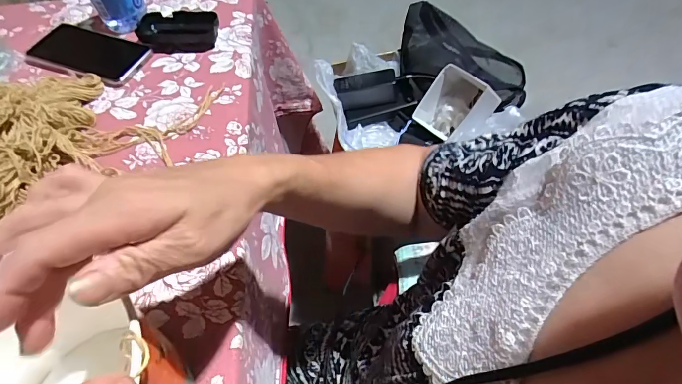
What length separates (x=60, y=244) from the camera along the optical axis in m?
0.182

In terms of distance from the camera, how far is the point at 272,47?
2.381 ft

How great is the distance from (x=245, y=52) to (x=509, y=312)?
478mm

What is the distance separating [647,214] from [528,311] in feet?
0.248

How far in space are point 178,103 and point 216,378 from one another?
1.100 ft

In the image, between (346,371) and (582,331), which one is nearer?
(582,331)

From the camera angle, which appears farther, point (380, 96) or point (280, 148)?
point (380, 96)

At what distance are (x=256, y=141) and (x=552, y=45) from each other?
5.286ft

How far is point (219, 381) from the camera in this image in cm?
32.5

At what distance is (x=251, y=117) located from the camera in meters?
0.502

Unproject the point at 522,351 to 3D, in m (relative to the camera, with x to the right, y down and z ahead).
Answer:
(0.098, 0.086, 0.213)

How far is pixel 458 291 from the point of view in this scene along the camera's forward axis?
274mm

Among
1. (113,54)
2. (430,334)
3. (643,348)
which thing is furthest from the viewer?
(113,54)

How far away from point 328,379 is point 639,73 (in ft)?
6.055

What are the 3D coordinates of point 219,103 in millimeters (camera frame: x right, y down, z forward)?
(-154, -112, 502)

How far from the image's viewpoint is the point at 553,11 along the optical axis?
167.2cm

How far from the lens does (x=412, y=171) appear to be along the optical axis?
14.13 inches

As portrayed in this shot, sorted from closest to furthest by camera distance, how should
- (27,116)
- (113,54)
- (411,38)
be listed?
(27,116)
(113,54)
(411,38)

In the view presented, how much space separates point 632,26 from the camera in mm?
1720

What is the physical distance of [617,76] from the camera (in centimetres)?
166.1

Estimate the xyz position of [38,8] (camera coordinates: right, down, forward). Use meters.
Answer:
(-0.487, -0.296, 0.640)

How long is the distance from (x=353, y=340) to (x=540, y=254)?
1.252 ft

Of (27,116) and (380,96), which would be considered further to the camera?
(380,96)
